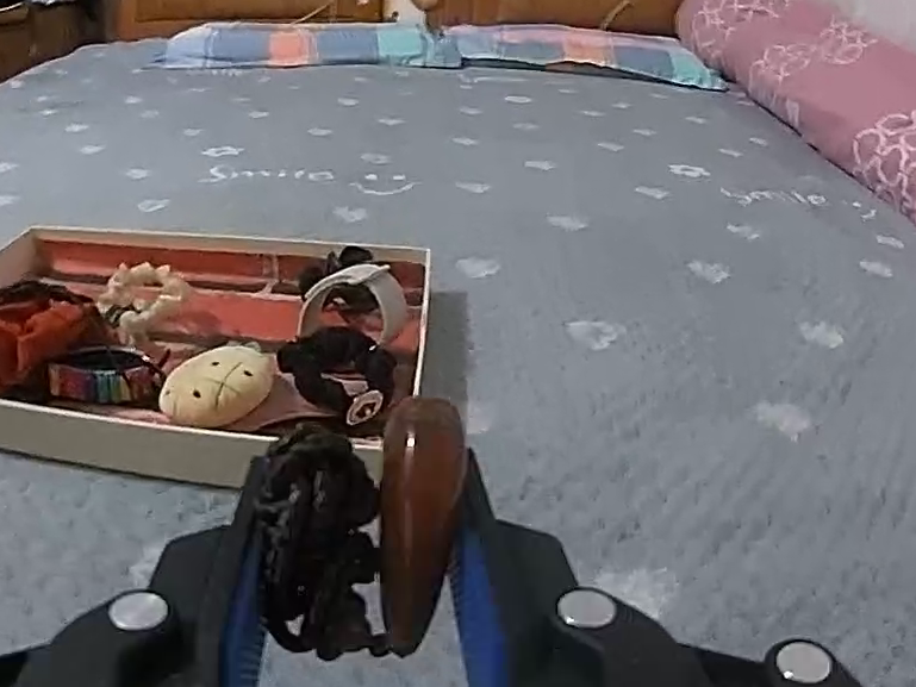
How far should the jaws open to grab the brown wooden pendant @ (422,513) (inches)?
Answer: Approximately 0.4in
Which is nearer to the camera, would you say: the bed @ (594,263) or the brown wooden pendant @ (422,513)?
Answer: The brown wooden pendant
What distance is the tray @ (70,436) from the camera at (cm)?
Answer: Approximately 34.7cm
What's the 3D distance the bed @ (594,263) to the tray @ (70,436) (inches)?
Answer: Approximately 16.9in
